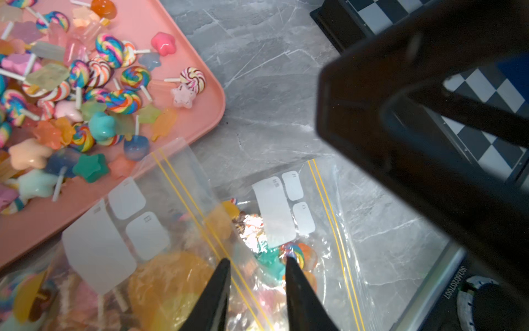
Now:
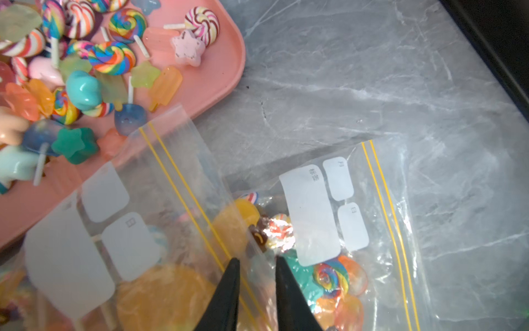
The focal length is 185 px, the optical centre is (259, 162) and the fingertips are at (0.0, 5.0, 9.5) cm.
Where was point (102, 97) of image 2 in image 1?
[115, 131]
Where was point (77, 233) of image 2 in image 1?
[106, 228]
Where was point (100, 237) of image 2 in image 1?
[124, 229]
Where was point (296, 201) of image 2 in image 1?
[264, 201]
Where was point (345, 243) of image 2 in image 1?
[299, 230]
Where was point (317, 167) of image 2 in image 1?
[278, 178]
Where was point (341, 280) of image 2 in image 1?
[298, 258]
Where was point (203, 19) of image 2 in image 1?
[194, 76]
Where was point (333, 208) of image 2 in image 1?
[290, 205]
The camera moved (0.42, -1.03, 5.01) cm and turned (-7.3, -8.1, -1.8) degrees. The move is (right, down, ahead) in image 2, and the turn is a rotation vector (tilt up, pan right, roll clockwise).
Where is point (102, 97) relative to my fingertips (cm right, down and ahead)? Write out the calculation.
Same point in image 1: (115, 131)
Lens distortion: small
With the camera's turn undone = (115, 131) rotated by (7.3, 8.1, 1.8) degrees = (151, 106)
Parallax in x = 151 - 102 = 49 px
Pixels from centre = 151 - 259 = -108 px
Depth = (focal length * move right - pixels from centre * move ahead) / parallax = (185 * 0.42 - (-108) * 5.01) / 49 = (77.7 - (-541.08)) / 49 = 618.78 / 49 = 12.6 cm
Right of the camera ~ -10.6 cm
Down from the camera ~ -4.1 cm
Offset = (right, down, depth) - fingertips = (-10.6, -4.1, 12.6) - (0.0, 5.0, 9.5) = (-10.6, -9.1, 3.1) cm
If I closed now, would that point be between the fingertips? no
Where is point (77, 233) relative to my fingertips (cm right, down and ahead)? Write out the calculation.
Same point in image 1: (106, 228)
Lens distortion: small
With the camera's turn undone = (106, 228) rotated by (7.3, 8.1, 1.8) degrees = (148, 194)
Parallax in x = 148 - 77 = 71 px
Pixels from centre = 148 - 259 = -111 px
Depth = (focal length * move right - pixels from centre * move ahead) / parallax = (185 * 0.42 - (-111) * 5.01) / 71 = (77.7 - (-556.11)) / 71 = 633.81 / 71 = 8.9 cm
Right of the camera ~ -8.7 cm
Down from the camera ~ 3.2 cm
Offset = (right, down, depth) - fingertips = (-8.7, 3.2, 8.9) - (0.0, 5.0, 9.5) = (-8.7, -1.8, -0.6) cm
If I closed now, would that point be between the fingertips? no
